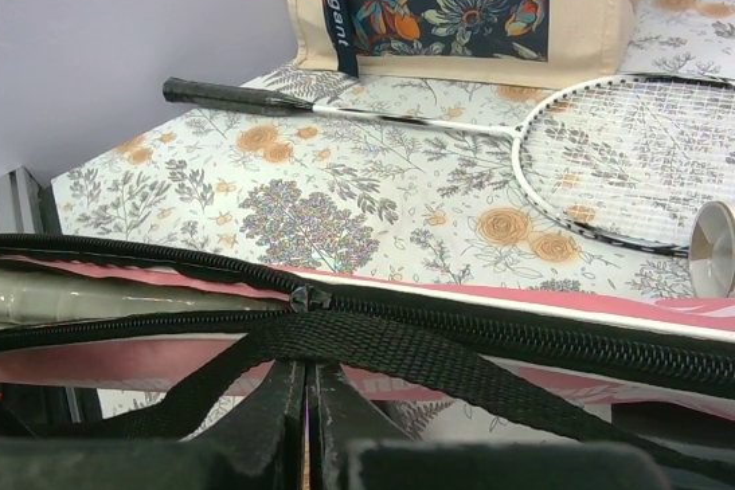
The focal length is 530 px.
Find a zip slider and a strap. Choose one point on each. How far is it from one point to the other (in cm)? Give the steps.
Zip slider: at (307, 300), depth ≈ 14.3 cm
Strap: at (407, 353), depth ≈ 12.2 cm
Difference across the image ≈ 2.6 cm
Depth difference = 14.3 - 12.2 = 2.1 cm
Straight-line distance = sqrt(difference across the image^2 + depth difference^2) = sqrt(2.6^2 + 2.1^2) = 3.3 cm
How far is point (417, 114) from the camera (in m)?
0.518
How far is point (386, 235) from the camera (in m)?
0.429
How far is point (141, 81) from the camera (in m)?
0.634
